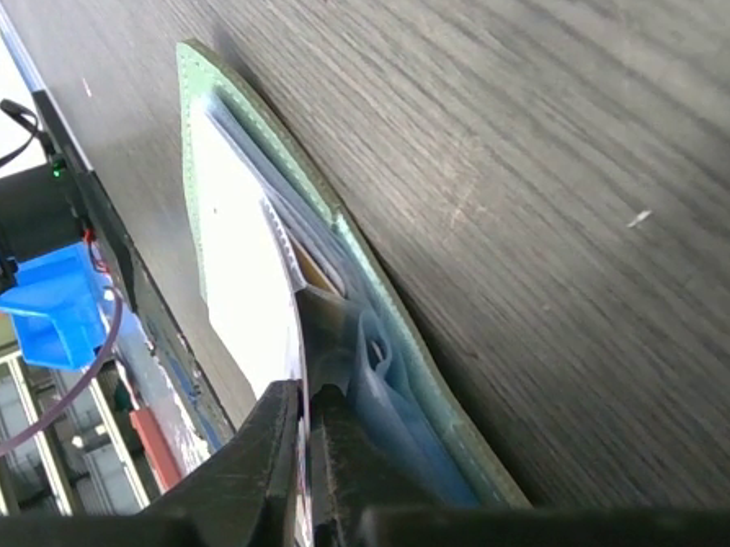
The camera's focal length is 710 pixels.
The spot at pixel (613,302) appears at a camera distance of 3.0 in.
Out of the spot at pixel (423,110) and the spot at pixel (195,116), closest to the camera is the spot at pixel (423,110).
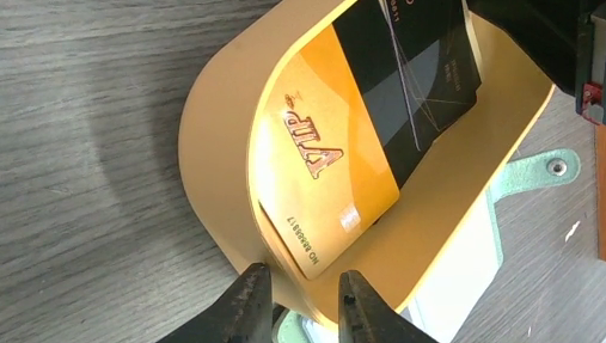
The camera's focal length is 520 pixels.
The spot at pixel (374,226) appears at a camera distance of 8.3 in.
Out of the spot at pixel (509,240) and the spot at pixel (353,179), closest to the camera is the spot at pixel (353,179).
